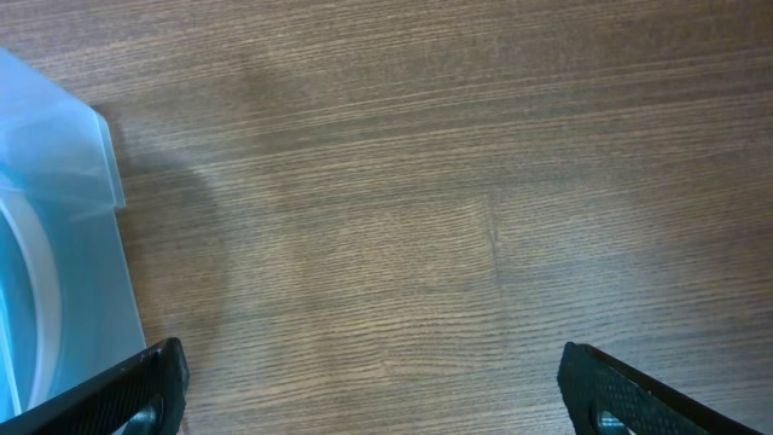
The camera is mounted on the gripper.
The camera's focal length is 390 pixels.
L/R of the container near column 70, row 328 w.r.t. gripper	Left
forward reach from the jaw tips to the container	6.6cm
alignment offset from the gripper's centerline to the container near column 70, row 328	Left 14.2cm and down 4.8cm
